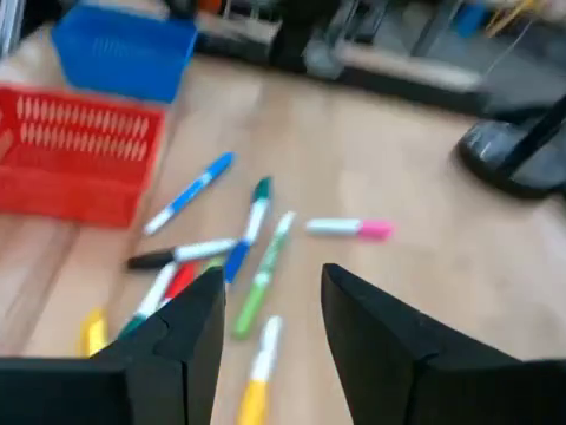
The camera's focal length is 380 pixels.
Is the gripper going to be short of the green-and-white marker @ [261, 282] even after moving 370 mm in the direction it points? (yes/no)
no

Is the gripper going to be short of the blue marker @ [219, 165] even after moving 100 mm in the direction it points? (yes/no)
yes

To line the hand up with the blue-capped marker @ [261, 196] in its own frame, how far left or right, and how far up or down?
16 mm right / 57 mm down

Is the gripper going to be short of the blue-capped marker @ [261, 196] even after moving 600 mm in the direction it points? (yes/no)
no

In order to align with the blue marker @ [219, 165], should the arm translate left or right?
Left!

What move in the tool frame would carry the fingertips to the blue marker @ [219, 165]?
25 mm left / 34 mm down / 280 mm forward

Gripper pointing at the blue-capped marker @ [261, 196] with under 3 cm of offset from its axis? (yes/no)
no

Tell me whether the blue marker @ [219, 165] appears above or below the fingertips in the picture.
Above

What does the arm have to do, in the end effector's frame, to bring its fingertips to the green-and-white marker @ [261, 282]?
11 mm right / 99 mm down / 163 mm forward

